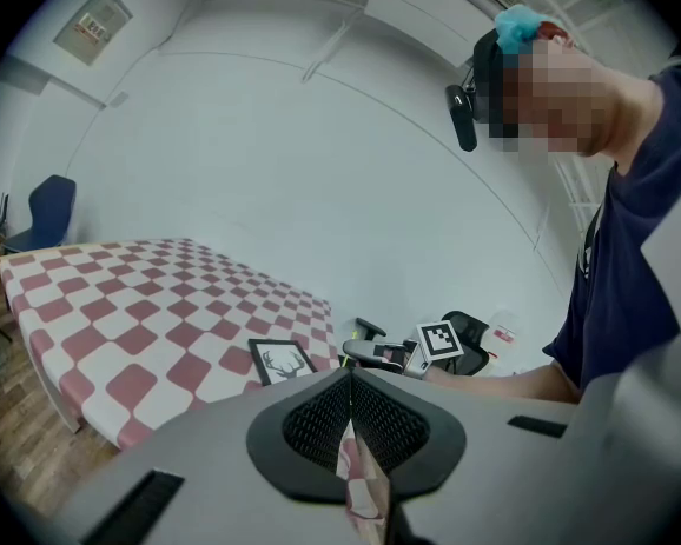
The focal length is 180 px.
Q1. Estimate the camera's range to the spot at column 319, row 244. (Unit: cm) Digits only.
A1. 105.2

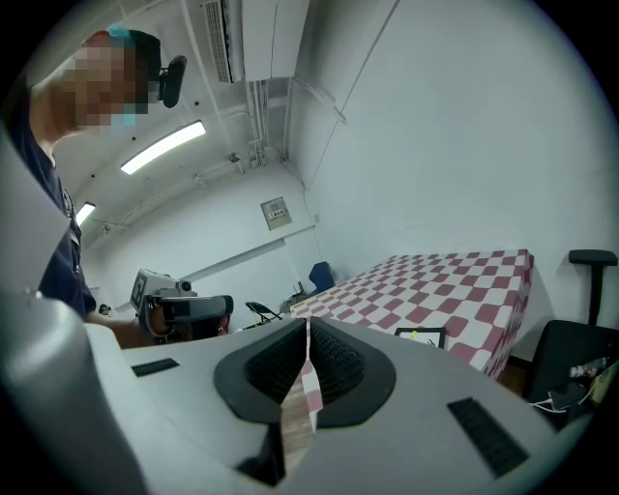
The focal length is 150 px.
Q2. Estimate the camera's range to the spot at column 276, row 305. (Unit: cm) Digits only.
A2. 267.8

